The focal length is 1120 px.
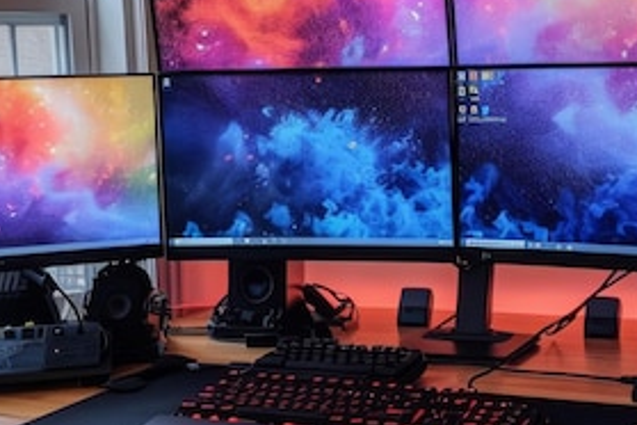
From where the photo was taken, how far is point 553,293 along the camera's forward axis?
2.11m

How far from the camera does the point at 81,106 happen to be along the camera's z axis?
6.36 ft

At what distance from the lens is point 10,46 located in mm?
2215

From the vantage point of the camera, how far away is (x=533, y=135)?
176cm

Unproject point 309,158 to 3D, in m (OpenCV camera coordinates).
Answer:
(-0.01, -0.09, 1.94)

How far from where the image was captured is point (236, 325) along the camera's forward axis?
6.77 feet

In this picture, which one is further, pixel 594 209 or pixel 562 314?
pixel 562 314

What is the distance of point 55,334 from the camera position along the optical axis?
1.86 metres

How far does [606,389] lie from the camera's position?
5.28 ft

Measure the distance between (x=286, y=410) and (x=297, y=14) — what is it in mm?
760

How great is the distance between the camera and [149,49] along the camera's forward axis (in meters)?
2.28

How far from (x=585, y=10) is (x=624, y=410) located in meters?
0.66

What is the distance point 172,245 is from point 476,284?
537mm

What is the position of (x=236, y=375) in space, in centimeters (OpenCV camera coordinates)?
(-12, 24, 173)

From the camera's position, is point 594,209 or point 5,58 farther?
point 5,58

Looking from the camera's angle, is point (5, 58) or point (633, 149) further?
point (5, 58)

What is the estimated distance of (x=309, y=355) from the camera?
180cm

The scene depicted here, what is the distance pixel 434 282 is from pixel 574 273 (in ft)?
0.97

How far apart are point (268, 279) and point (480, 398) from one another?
0.64m

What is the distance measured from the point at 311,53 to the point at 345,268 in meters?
0.53

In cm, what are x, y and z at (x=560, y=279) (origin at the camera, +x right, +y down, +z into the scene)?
(46, 13, 210)
